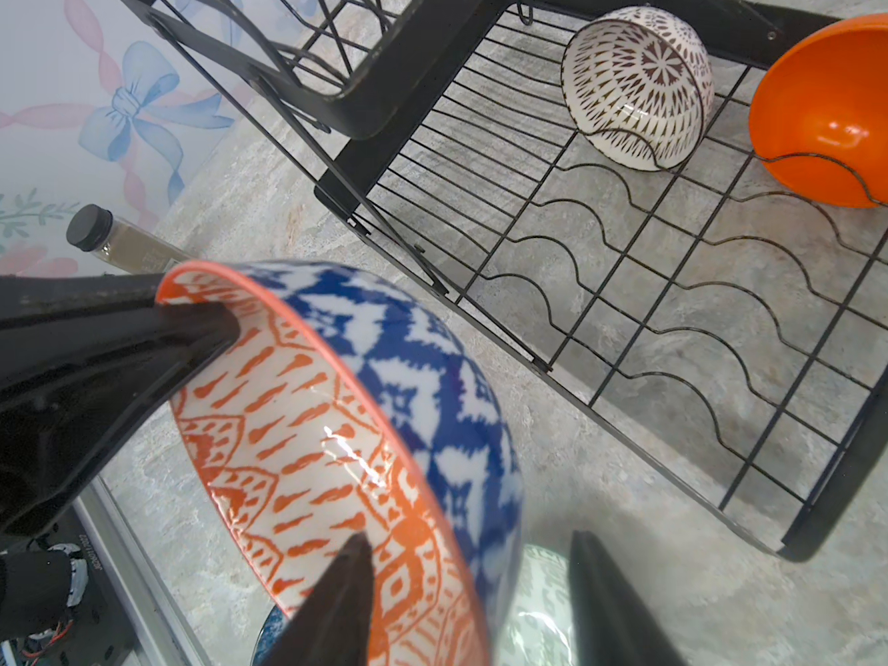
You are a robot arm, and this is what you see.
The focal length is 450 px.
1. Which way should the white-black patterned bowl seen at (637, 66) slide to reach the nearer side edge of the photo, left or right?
Right
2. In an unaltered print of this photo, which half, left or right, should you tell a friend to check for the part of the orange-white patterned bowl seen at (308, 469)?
Left
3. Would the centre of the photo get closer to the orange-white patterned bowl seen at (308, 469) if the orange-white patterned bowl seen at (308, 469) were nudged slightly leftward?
No
